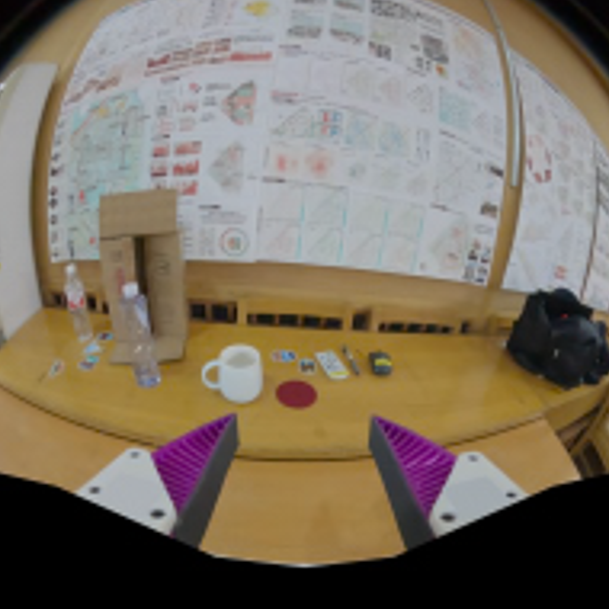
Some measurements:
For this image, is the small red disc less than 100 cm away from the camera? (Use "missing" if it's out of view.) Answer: yes
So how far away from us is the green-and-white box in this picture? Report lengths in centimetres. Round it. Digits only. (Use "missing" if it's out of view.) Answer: missing
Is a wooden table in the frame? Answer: yes
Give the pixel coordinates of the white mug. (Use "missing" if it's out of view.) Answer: 235,373
